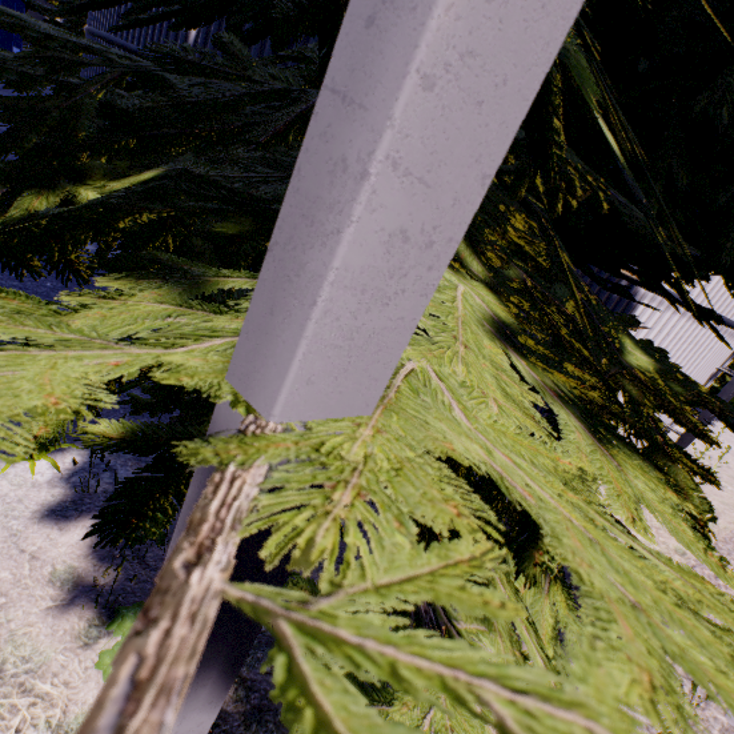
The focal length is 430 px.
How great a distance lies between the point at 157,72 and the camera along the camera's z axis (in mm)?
2553

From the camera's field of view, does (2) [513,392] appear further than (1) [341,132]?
Yes

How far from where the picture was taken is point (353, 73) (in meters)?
0.47

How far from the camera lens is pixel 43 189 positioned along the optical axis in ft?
6.72

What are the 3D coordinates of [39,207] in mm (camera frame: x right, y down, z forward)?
(-1601, -782, 2000)

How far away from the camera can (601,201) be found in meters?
2.57

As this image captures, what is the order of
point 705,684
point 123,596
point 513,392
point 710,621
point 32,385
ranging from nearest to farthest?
point 705,684, point 32,385, point 513,392, point 123,596, point 710,621

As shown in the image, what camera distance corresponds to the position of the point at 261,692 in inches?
96.9

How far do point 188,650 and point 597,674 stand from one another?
281mm

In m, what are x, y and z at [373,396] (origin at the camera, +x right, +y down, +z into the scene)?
(0.01, 0.04, 0.65)

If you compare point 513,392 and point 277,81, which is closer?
point 513,392

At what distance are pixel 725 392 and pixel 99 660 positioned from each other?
9.98 metres

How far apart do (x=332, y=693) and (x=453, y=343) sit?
0.94m

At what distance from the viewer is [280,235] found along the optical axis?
58 cm

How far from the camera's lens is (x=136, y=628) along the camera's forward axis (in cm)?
26

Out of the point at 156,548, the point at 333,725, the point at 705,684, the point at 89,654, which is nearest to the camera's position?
the point at 333,725

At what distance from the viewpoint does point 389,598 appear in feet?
1.07

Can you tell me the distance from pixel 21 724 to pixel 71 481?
1.45m

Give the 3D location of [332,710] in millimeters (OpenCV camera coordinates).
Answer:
(-19, 187, 240)

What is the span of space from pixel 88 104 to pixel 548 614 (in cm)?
372

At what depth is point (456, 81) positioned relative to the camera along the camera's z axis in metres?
0.43

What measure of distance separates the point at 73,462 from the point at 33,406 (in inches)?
114

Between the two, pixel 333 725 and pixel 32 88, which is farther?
pixel 32 88
